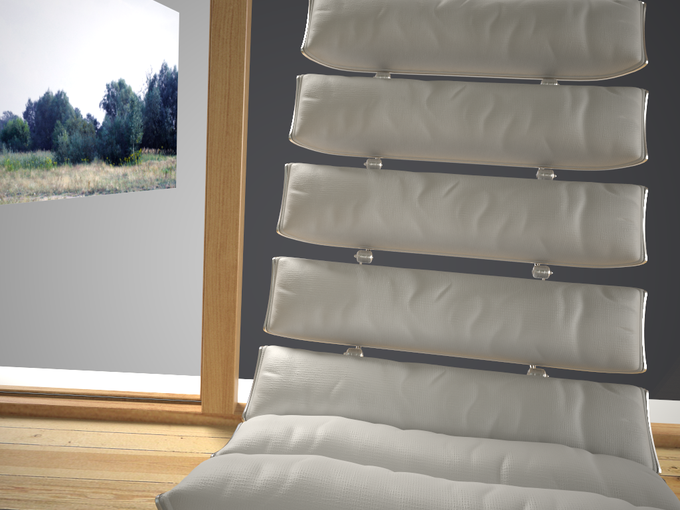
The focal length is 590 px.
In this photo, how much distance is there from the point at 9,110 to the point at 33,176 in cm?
222

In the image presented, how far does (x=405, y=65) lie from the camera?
1.02 metres

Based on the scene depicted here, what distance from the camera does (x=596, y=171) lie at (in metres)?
1.41

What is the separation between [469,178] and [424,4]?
0.31 m

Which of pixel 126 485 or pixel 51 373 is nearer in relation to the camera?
pixel 126 485

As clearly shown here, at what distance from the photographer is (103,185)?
74.1 feet

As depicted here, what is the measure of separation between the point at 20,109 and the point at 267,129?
19.8 metres

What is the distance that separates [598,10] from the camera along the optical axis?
94cm

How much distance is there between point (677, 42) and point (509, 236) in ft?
2.78

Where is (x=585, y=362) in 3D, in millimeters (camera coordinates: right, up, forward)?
(354, -181, 849)

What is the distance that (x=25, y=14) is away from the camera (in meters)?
18.1

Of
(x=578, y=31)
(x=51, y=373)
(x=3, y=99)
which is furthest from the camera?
(x=3, y=99)

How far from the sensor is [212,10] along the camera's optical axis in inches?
51.8

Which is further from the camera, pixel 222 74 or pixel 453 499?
pixel 222 74

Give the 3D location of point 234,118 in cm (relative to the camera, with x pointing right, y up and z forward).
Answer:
(-24, 27, 135)

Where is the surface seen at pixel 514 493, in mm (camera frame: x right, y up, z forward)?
(172, -251, 578)

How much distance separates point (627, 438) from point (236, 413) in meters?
0.96

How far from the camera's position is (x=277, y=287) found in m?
0.92

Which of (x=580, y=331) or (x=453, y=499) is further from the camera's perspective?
(x=580, y=331)

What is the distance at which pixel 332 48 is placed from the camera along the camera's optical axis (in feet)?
3.31

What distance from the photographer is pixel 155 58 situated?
25245 mm

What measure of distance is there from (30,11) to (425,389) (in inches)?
836

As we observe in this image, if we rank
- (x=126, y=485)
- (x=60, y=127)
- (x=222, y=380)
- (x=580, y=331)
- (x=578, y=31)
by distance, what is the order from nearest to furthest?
(x=580, y=331)
(x=578, y=31)
(x=126, y=485)
(x=222, y=380)
(x=60, y=127)
